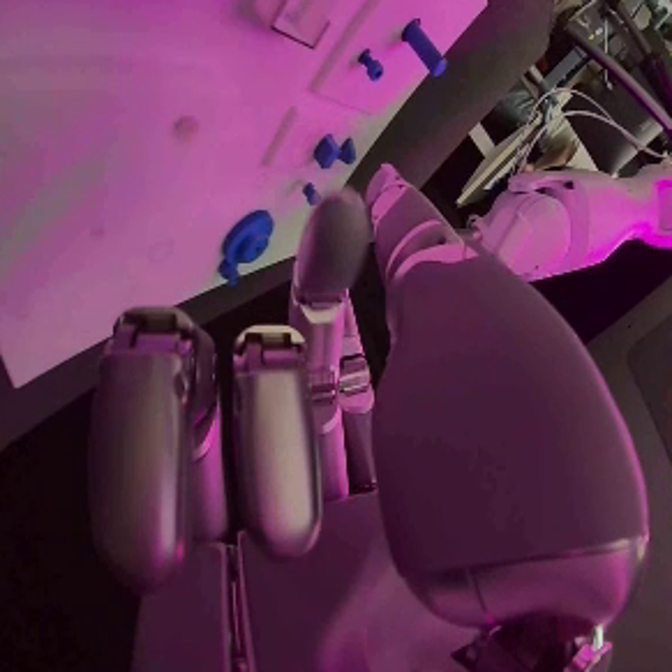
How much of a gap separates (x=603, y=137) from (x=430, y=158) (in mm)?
1138

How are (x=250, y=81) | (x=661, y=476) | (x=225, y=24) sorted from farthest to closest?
(x=661, y=476) → (x=250, y=81) → (x=225, y=24)

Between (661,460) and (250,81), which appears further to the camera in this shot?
(661,460)

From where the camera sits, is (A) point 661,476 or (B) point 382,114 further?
(A) point 661,476

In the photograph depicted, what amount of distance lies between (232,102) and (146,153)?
61 mm

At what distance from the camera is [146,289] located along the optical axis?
270 millimetres

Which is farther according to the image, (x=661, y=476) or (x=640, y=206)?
(x=661, y=476)

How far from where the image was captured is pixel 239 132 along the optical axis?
0.207m

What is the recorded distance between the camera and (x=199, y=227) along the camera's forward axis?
0.263 m

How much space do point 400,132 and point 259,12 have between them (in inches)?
12.08

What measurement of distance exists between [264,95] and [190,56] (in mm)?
68

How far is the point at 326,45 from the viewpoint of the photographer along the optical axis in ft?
0.611

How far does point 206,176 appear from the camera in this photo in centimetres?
22.0

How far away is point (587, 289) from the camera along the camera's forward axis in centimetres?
229.0

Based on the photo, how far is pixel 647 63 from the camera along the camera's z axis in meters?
0.344

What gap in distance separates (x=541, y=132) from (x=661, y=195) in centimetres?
117.6

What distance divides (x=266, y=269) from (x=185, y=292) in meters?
0.157

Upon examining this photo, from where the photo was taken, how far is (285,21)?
133 mm

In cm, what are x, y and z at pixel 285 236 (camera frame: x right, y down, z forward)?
(-7.0, -10.5, 41.0)

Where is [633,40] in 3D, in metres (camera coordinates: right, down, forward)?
(0.637, -0.532, 0.343)

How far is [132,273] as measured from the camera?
23.8cm

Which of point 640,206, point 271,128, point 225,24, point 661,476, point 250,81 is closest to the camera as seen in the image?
point 225,24

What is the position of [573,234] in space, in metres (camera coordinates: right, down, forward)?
(0.283, -0.097, 0.292)
